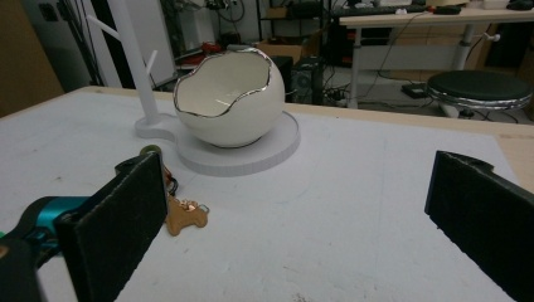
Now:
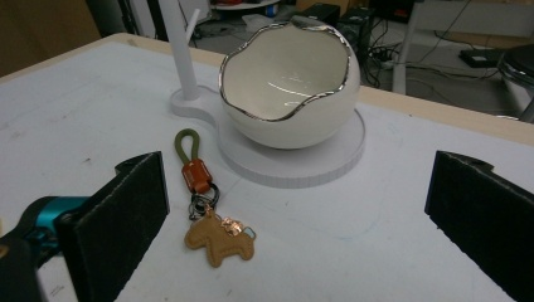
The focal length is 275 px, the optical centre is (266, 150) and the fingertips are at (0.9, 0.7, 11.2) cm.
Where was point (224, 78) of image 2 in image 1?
[178, 95]
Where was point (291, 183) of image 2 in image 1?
[238, 170]
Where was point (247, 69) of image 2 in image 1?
[198, 89]
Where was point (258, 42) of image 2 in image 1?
[205, 67]
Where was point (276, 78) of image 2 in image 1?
[222, 96]
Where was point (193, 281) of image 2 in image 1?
[155, 247]
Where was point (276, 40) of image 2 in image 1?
[218, 65]
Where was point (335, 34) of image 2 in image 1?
[259, 53]
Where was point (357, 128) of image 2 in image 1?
[291, 127]
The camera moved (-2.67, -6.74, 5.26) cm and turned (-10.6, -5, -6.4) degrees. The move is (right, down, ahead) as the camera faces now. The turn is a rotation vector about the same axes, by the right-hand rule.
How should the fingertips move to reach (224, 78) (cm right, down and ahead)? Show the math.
Same point in image 1: (178, 95)
Lens distortion: small
Without the rotation = (178, 95) rotated by (10.6, 5, 6.4) degrees = (209, 33)
Parallax in y = 33 - 78 = -45 px
Pixels from centre = 33 - 150 = -117 px
Depth = (focal length * move down - pixels from centre * move ahead) / parallax = (275 * (-6.74) - (-117) * 5.26) / (-45) = (-1853.5 - (-615.42)) / (-45) = -1238.08 / (-45) = 27.5 cm
Right of the camera = (x - centre x) * depth / focal length = (224 - 266) * 27.5 / 275 = -4.2 cm
Down from the camera = (y - centre y) * depth / focal length = (78 - 150) * 27.5 / 275 = -7.2 cm
Offset = (right, down, depth) - fingertips = (-4.2, -7.2, 27.5) - (0.9, 0.7, 11.2) = (-5.1, -7.9, 16.3) cm
Would closing now pinch that exact spot? no
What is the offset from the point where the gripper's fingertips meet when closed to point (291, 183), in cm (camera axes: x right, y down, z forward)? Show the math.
Same point in image 1: (238, 170)
Lens distortion: small
Without the rotation = (238, 170) rotated by (10.6, 5, 6.4) degrees = (263, 117)
Parallax in y = 117 - 183 = -66 px
Pixels from centre = 117 - 150 = -33 px
Depth = (focal length * move down - pixels from centre * move ahead) / parallax = (275 * (-6.74) - (-33) * 5.26) / (-66) = (-1853.5 - (-173.58)) / (-66) = -1679.92 / (-66) = 25.5 cm
Right of the camera = (x - centre x) * depth / focal length = (291 - 266) * 25.5 / 275 = 2.3 cm
Down from the camera = (y - centre y) * depth / focal length = (183 - 150) * 25.5 / 275 = 3.1 cm
Offset = (right, down, depth) - fingertips = (2.3, 3.1, 25.5) - (0.9, 0.7, 11.2) = (1.4, 2.4, 14.3) cm
Would closing now pinch that exact spot? no
